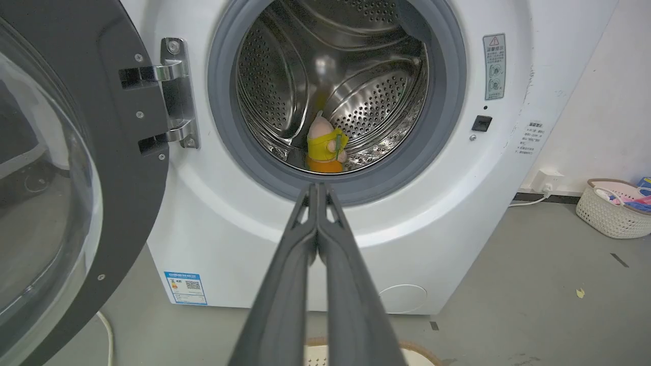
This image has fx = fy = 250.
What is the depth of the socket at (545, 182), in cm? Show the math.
Actual size: about 10.8 cm
Endpoints: (540, 192), (553, 169)
Size in pixels = sqrt((553 - 540)^2 + (192 - 169)^2) = 26 px
Depth = focal length * actual size / size in pixels = 250 * 10.8 / 26 = 103.8 cm
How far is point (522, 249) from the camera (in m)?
0.818
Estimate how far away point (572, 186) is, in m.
1.050
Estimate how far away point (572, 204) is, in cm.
107.9
